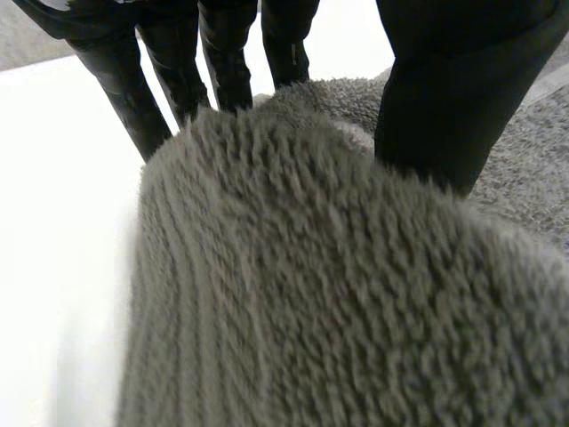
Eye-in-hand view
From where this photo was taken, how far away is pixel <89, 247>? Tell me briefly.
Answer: Along the camera's viewing axis, pixel <89, 247> is 26.6 cm out.
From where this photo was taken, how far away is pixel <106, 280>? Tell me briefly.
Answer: Along the camera's viewing axis, pixel <106, 280> is 25.2 cm out.
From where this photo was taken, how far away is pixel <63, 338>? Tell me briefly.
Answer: Along the camera's viewing axis, pixel <63, 338> is 22.7 cm out.
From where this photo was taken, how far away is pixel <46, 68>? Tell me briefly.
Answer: Along the camera's viewing axis, pixel <46, 68> is 46.0 cm out.
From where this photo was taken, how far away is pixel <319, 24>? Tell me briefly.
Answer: Along the camera's viewing axis, pixel <319, 24> is 45.6 cm out.
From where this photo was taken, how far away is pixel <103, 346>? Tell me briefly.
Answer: Along the camera's viewing axis, pixel <103, 346> is 22.5 cm out.
